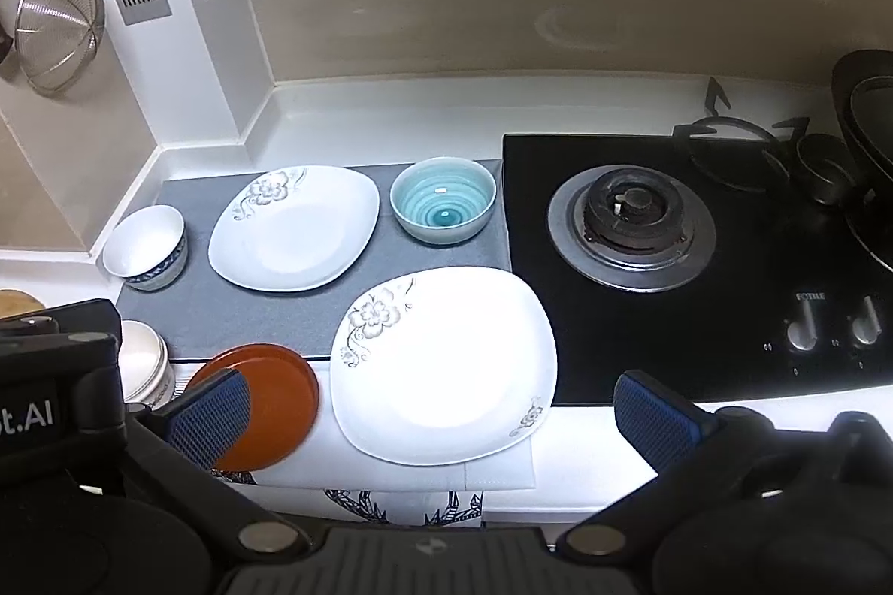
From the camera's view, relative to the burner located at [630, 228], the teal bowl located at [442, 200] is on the left.
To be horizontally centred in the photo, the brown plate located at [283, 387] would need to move right.
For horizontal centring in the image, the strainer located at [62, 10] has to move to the right.
